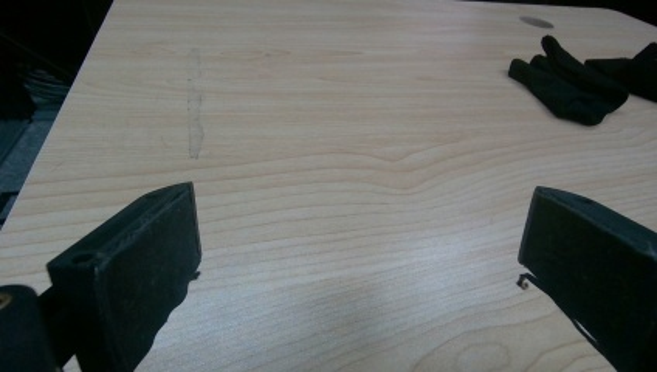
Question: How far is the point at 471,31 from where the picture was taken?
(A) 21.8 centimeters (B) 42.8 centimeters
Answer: B

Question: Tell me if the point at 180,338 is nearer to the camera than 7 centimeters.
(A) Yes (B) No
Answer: B

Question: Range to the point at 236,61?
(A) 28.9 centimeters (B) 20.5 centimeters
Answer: A

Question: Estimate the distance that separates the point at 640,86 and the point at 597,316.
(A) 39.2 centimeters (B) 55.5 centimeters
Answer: A

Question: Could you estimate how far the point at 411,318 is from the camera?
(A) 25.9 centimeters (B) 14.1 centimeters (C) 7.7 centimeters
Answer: B

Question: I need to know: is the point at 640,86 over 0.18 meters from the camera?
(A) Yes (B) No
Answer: A

